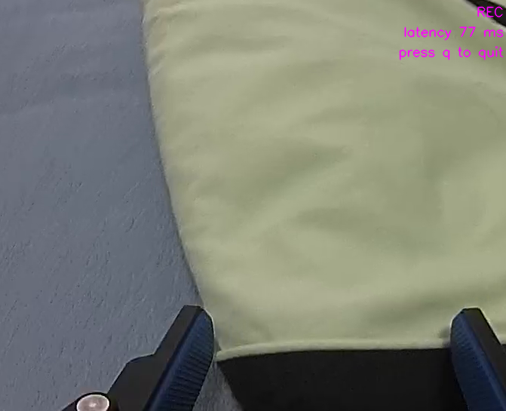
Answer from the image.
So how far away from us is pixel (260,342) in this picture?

Pixel (260,342) is at a depth of 141 millimeters.

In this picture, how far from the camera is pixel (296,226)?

The estimated depth of pixel (296,226) from the camera is 162 millimeters.

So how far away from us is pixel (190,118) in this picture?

The scene depth at pixel (190,118) is 187 millimeters.

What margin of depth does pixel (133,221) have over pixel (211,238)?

The range offset of pixel (133,221) beyond pixel (211,238) is 51 millimeters.

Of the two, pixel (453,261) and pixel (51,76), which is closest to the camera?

In the comparison between pixel (453,261) and pixel (51,76), the closer to the camera is pixel (453,261).

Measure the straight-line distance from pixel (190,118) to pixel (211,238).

The estimated distance from pixel (211,238) to pixel (190,118) is 54 millimeters.

